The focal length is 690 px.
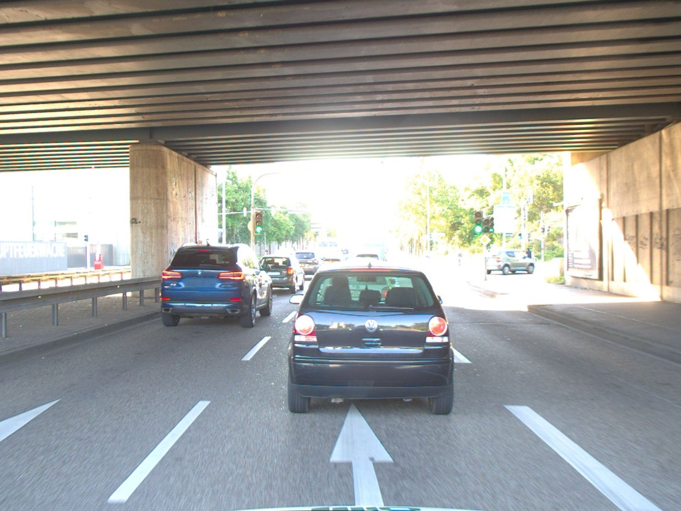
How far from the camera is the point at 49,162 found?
92.4ft

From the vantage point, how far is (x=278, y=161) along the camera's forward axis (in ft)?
96.1

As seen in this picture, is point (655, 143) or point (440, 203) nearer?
point (655, 143)

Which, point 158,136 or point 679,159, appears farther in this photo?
point 158,136

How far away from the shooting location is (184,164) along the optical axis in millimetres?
24714

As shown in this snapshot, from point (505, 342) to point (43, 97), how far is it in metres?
11.9

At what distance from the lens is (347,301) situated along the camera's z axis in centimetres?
614

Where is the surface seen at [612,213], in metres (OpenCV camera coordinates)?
(9.22, -1.33, 23.43)

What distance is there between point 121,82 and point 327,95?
193 inches

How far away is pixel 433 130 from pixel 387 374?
17087mm

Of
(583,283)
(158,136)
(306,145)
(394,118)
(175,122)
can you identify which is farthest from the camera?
(583,283)

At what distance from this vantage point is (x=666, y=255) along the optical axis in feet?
62.9

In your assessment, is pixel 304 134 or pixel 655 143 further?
pixel 304 134

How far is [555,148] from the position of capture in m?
26.4

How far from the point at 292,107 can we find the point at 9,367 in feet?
35.6

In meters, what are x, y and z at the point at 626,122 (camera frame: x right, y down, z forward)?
(8.71, -3.85, 21.05)

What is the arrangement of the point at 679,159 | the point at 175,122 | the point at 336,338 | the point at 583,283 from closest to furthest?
the point at 336,338
the point at 679,159
the point at 175,122
the point at 583,283

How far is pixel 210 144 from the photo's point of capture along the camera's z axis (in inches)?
968

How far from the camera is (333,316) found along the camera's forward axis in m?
6.21

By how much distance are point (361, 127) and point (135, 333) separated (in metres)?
10.8

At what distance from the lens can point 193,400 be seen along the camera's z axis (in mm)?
7301

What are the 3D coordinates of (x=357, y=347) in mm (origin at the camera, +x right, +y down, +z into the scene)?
(151, 769, 6057)

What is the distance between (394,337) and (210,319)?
892cm
